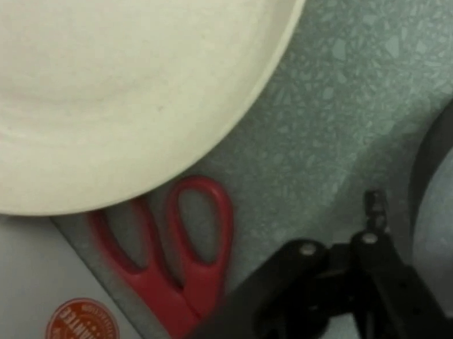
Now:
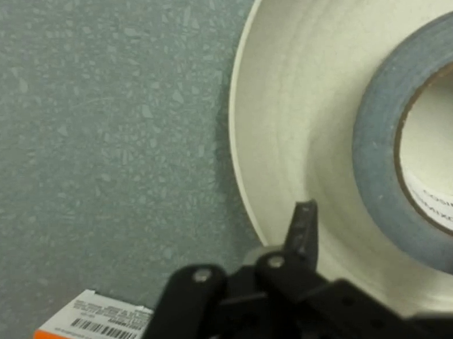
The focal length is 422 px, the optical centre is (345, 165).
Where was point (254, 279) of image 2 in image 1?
on the gripper
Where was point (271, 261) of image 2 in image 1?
on the gripper
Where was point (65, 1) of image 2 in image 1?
out of view
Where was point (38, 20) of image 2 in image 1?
out of view
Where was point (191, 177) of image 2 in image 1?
out of view
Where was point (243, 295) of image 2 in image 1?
on the gripper
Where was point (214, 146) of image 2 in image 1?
out of view
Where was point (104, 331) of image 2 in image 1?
out of view
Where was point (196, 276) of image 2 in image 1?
on the gripper
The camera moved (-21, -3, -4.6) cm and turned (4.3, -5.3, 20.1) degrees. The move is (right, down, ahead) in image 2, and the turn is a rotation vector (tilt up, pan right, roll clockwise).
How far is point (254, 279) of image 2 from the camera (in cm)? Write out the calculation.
Same point in image 1: it moves with the camera, so can't triangulate
Estimated depth ≈ 11.4 cm
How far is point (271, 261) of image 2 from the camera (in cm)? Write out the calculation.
Same point in image 1: it moves with the camera, so can't triangulate
Estimated depth ≈ 11.5 cm
